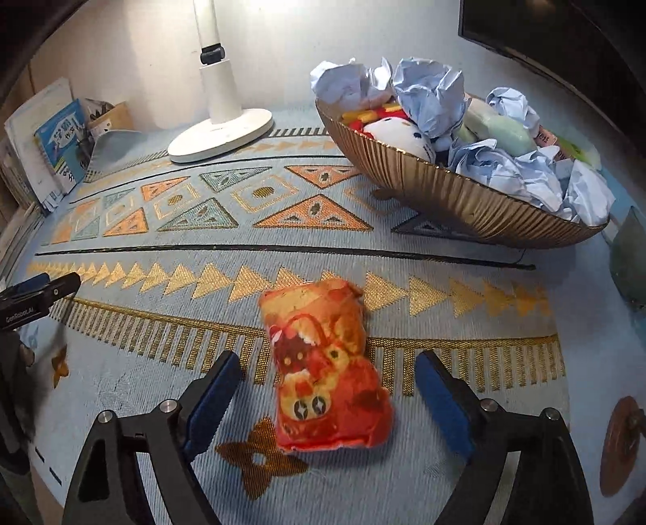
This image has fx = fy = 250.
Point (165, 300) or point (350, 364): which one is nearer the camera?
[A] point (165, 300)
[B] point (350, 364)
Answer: B
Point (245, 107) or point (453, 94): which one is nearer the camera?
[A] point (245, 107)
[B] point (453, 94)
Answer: B
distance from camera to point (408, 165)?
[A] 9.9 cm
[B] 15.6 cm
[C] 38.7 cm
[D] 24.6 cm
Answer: A
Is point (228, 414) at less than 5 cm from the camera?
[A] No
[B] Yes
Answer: A
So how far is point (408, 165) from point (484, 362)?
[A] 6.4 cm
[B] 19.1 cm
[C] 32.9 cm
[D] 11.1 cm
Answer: D
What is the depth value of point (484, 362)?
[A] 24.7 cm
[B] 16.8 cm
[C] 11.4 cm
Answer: C
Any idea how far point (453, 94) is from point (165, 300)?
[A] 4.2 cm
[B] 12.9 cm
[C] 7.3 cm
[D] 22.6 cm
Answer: D
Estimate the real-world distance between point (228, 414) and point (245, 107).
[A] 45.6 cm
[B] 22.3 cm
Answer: A
